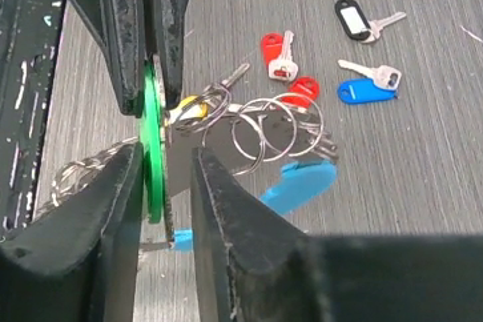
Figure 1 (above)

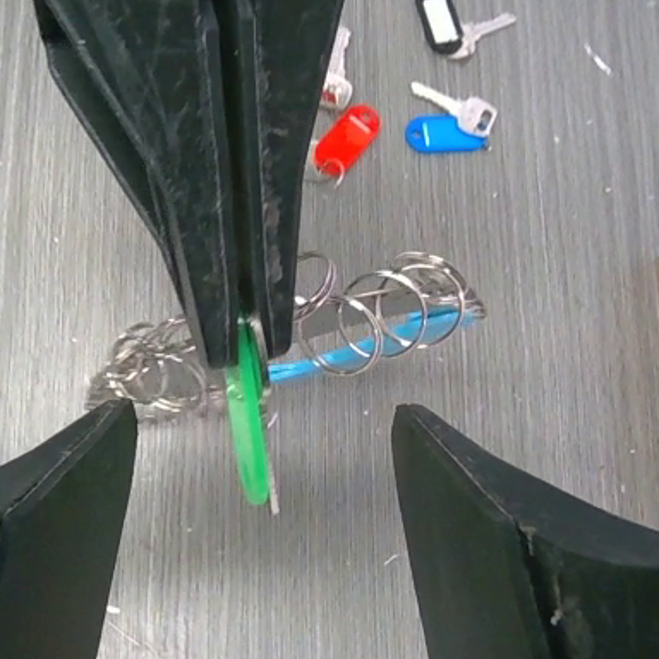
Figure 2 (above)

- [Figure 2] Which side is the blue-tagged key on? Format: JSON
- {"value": "right"}
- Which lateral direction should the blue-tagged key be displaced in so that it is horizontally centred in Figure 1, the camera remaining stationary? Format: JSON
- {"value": "left"}
